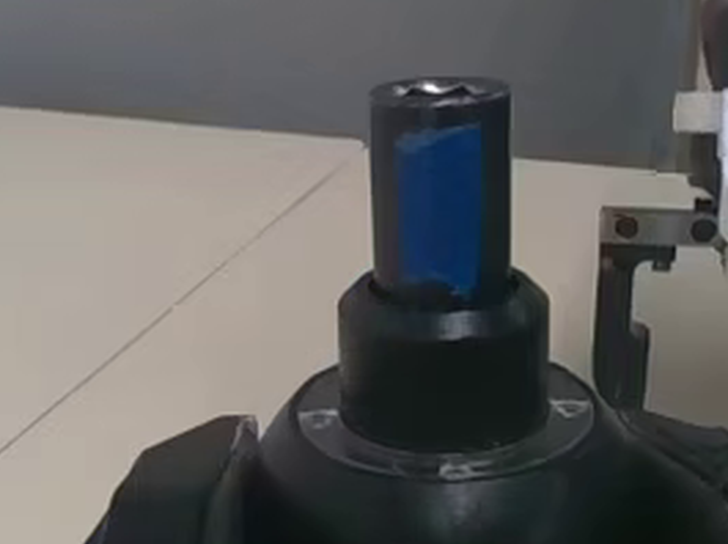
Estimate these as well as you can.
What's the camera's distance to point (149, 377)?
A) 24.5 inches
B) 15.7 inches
B
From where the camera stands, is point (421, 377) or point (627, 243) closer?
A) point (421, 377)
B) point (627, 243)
A
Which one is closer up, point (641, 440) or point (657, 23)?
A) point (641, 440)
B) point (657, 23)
A
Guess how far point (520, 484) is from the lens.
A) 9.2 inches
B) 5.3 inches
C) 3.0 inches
C
